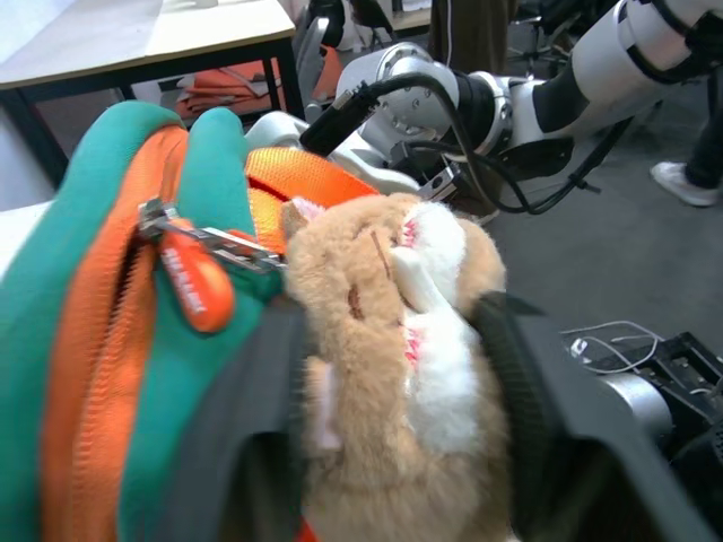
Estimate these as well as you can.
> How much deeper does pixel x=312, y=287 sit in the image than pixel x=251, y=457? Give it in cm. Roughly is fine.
3 centimeters
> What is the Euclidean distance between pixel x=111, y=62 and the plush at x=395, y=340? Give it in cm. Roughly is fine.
103 centimeters
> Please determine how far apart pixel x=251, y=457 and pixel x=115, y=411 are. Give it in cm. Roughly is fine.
4 centimeters
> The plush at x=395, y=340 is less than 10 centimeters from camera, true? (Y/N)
Y
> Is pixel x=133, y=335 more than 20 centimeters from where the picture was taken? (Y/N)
N
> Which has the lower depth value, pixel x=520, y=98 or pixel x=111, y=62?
Pixel x=520, y=98
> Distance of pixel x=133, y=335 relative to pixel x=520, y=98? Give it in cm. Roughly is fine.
34 centimeters
